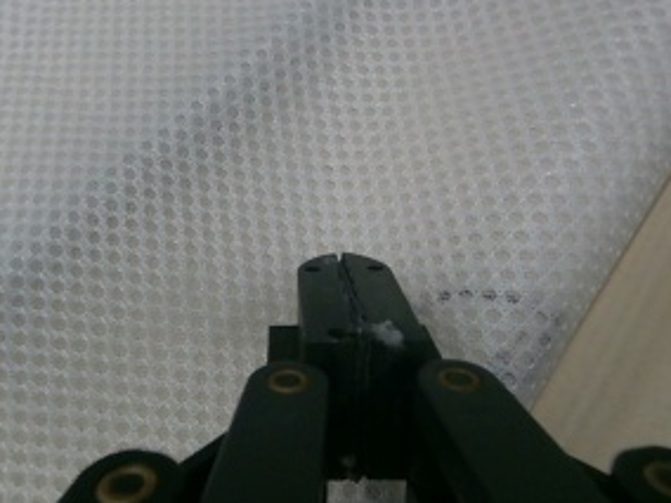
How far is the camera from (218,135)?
0.15m

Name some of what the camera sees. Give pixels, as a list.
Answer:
- mesh cloth (154, 157)

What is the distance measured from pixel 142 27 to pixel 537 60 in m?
0.13

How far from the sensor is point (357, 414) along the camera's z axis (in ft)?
0.26

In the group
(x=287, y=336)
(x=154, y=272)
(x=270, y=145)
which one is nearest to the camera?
(x=287, y=336)

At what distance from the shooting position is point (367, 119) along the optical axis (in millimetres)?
159

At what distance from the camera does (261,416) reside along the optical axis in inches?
2.50

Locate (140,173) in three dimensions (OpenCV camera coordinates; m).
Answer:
(-0.052, -0.021, 0.132)

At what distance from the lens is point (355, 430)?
7.9 centimetres

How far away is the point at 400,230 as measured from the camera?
0.421 ft

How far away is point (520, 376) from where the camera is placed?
101 mm

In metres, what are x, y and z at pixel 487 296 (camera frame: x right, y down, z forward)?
(0.032, 0.009, 0.110)

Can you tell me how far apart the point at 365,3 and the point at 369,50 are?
1.8 cm

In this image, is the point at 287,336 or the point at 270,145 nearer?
the point at 287,336

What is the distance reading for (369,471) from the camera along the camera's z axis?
7.8 cm

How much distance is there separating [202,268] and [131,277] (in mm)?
17

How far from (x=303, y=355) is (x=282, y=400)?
0.01m
